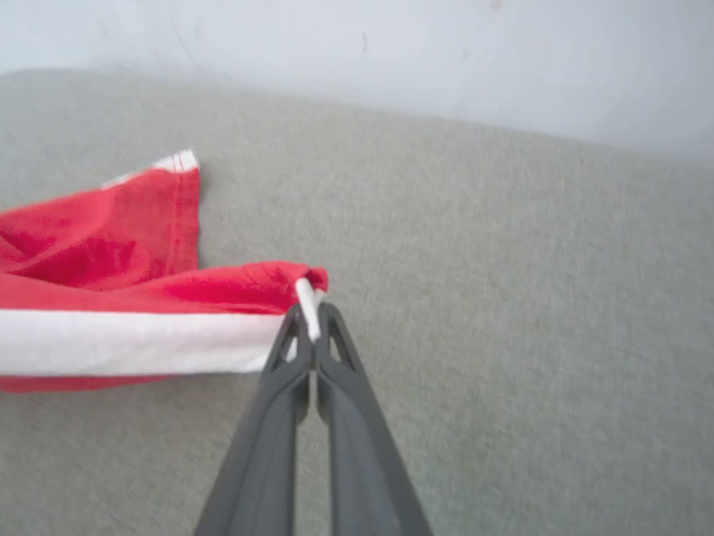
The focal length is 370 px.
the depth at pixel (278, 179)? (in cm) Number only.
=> 27.1
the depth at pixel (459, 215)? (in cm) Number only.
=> 24.7
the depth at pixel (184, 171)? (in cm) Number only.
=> 26.0
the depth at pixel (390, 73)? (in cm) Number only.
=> 42.9
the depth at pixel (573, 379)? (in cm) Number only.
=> 18.2
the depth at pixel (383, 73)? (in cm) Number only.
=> 43.2
